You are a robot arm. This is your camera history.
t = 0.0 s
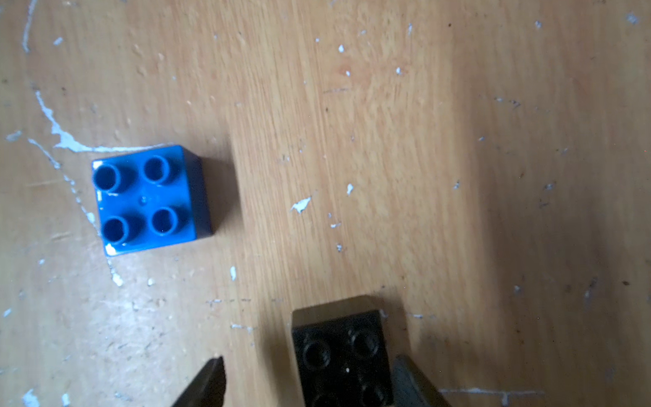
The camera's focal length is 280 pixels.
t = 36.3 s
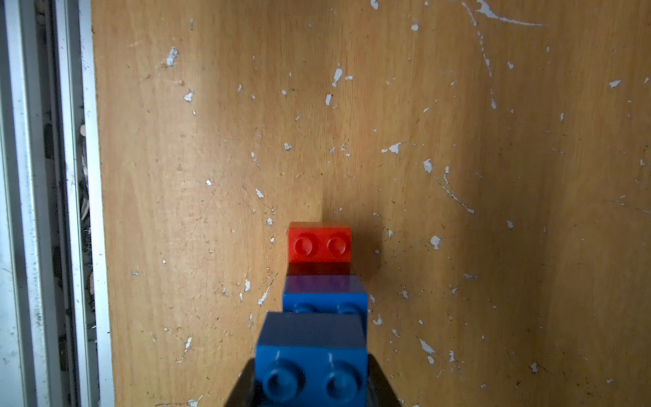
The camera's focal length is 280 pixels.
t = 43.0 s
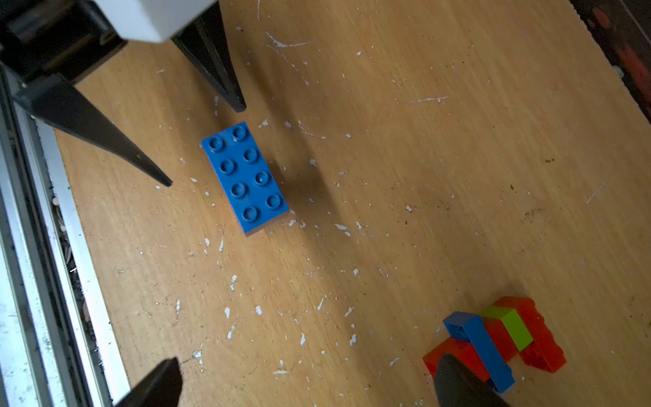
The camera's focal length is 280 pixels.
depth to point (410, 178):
331 mm.
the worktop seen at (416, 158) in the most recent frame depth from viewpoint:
340 mm.
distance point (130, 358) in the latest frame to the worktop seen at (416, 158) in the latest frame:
345 mm.
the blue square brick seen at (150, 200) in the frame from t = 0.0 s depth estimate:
89 mm.
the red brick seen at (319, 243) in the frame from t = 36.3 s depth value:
139 mm.
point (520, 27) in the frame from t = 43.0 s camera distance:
425 mm.
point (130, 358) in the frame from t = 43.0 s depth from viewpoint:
231 mm.
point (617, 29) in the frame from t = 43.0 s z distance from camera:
430 mm.
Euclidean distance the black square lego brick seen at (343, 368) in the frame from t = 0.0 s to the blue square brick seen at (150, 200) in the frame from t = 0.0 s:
84 mm.
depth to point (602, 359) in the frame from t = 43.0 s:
327 mm.
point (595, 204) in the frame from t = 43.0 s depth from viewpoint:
376 mm.
